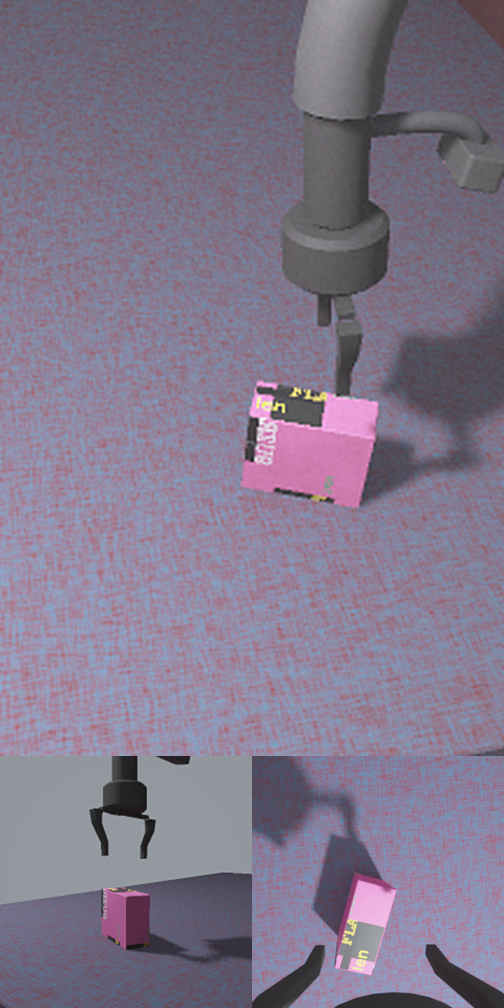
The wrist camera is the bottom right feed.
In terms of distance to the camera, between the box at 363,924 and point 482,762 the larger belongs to point 482,762.
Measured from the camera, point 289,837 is 26cm away.
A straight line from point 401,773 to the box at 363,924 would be 21cm long.
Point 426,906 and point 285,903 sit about 21cm from each other.
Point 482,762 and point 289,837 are 29cm apart.
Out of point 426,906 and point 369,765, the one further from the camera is point 426,906.
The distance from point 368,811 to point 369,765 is 6cm.
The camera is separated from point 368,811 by 28cm.
